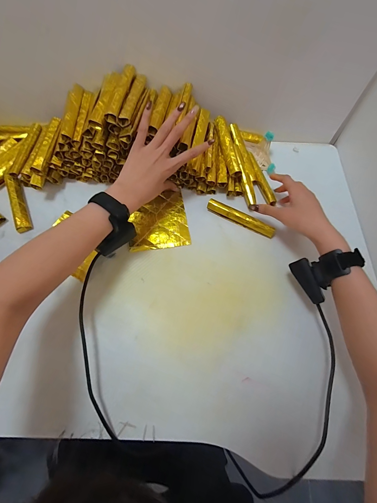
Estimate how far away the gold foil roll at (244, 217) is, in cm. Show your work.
Endpoints: (207, 203), (274, 234)
Actual span ≈ 14.1 cm
Span in pixels = √((274 - 207)² + (234 - 203)²) = 74 px
Focal length ≈ 240 px
Distance from the camera = focal length × actual span / span in pixels = 240 × 14.1 / 74 = 45.7 cm
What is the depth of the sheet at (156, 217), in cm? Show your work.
Endpoints: (165, 191), (165, 248)
Actual span ≈ 11.1 cm
Span in pixels = 248 - 191 = 57 px
Distance from the camera = focal length × actual span / span in pixels = 240 × 11.1 / 57 = 46.7 cm
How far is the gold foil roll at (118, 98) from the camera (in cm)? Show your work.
Endpoints: (131, 65), (109, 123)
Actual span ≈ 10.3 cm
Span in pixels = √((131 - 109)² + (123 - 65)²) = 62 px
Distance from the camera = focal length × actual span / span in pixels = 240 × 10.3 / 62 = 39.9 cm
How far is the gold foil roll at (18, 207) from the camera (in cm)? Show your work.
Endpoints: (10, 175), (25, 232)
Actual span ≈ 11.3 cm
Span in pixels = √((25 - 10)² + (232 - 175)²) = 59 px
Distance from the camera = focal length × actual span / span in pixels = 240 × 11.3 / 59 = 46.0 cm
